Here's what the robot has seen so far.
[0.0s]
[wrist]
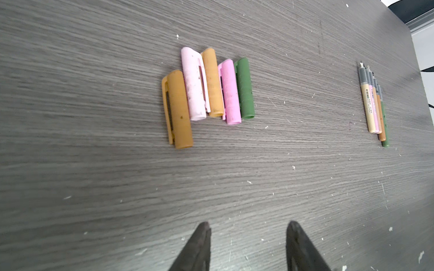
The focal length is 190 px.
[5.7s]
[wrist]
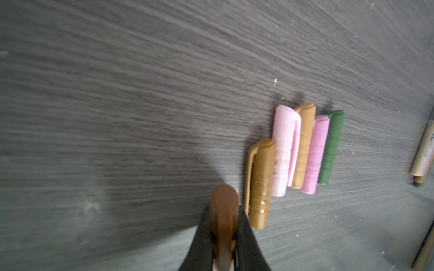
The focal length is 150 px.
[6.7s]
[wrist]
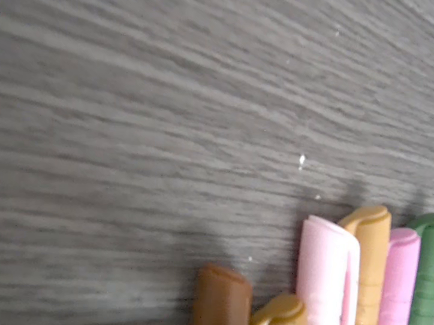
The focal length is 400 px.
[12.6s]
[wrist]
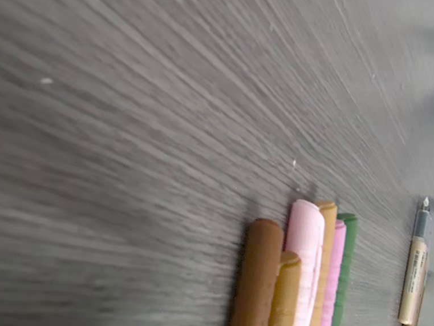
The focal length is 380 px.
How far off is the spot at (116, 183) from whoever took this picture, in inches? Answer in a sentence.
Measured from the camera, the spot at (116, 183) is 3.5 inches away.
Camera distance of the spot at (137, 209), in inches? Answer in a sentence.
The camera sees the spot at (137, 209) at a depth of 3.8 inches.
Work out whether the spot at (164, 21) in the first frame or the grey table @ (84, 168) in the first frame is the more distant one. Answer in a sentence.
Of the spot at (164, 21) in the first frame and the grey table @ (84, 168) in the first frame, the more distant from the viewpoint is the spot at (164, 21) in the first frame.
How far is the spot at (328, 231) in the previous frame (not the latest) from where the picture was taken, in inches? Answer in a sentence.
The camera sees the spot at (328, 231) in the previous frame (not the latest) at a depth of 4.3 inches.
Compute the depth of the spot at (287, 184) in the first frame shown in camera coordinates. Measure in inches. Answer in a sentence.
The camera depth at the spot at (287, 184) in the first frame shown is 7.9 inches.
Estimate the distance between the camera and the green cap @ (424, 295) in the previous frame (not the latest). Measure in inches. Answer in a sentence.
From the lens, the green cap @ (424, 295) in the previous frame (not the latest) is about 5.4 inches away.
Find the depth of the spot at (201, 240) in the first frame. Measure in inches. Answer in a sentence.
The distance between the camera and the spot at (201, 240) in the first frame comes out to 3.3 inches.
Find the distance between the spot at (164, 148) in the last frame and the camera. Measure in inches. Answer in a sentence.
Seen from the camera, the spot at (164, 148) in the last frame lies at a depth of 4.0 inches.
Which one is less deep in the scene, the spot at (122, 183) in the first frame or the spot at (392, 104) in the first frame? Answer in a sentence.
Between the spot at (122, 183) in the first frame and the spot at (392, 104) in the first frame, the one more in the foreground is the spot at (122, 183) in the first frame.
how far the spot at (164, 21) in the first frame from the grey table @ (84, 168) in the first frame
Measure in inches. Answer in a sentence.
The distance of the spot at (164, 21) in the first frame from the grey table @ (84, 168) in the first frame is about 4.9 inches.
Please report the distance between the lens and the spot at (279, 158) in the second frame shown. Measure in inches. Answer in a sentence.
The range from the camera to the spot at (279, 158) in the second frame shown is 3.9 inches.
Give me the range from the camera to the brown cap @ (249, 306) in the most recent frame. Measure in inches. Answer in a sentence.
As far as I can tell, the brown cap @ (249, 306) in the most recent frame is 5.2 inches from the camera.
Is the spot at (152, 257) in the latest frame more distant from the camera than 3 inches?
Yes.
